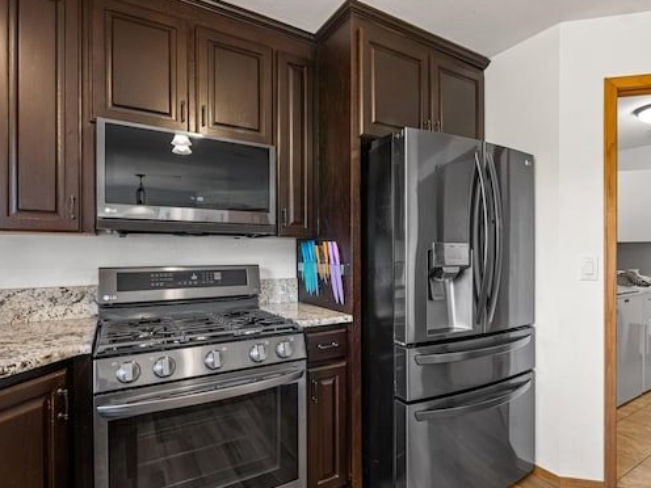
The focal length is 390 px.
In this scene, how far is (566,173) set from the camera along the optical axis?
80.9 inches

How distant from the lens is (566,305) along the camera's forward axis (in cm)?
206

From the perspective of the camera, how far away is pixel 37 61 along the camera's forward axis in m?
1.59

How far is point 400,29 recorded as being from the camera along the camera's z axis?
2085 mm

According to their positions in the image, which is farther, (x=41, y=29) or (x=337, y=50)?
(x=337, y=50)

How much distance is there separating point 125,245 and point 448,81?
2.02 m

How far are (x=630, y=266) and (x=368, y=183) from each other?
14.2 feet

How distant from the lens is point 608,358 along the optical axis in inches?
78.2

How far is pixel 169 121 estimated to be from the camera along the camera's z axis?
1856 millimetres

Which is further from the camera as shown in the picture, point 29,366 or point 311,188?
point 311,188

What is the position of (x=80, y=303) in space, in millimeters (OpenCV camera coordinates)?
(-1169, 286, 1920)

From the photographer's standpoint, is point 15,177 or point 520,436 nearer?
point 15,177

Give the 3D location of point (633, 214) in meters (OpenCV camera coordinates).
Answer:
(3.31, -0.32, 4.09)

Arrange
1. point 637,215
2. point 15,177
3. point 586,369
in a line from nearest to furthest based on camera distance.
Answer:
point 15,177 → point 586,369 → point 637,215

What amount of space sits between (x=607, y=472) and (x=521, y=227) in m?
1.34

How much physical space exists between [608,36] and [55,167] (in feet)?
8.91

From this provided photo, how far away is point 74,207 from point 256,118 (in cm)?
94

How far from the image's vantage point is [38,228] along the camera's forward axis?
160cm

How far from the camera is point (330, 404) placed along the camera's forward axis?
1.88 metres

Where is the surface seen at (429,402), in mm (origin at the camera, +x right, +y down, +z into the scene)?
(477, 720, 1766)

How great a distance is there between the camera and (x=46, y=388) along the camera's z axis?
1293 mm

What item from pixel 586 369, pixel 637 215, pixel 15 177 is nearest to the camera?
pixel 15 177

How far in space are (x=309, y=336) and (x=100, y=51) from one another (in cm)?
154
